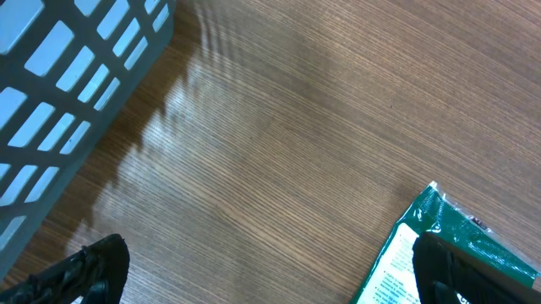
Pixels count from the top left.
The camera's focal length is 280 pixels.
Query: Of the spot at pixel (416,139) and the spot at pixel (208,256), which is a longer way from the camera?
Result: Looks like the spot at pixel (416,139).
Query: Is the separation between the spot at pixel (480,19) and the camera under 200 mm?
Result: no
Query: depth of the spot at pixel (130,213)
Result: 231 mm.
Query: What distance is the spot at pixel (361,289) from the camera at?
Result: I'd estimate 234 mm.
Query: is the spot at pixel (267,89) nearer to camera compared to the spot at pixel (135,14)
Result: no
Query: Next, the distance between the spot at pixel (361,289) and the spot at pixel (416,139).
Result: Around 149 mm.
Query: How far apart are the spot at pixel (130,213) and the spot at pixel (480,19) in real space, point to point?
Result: It's about 408 mm.
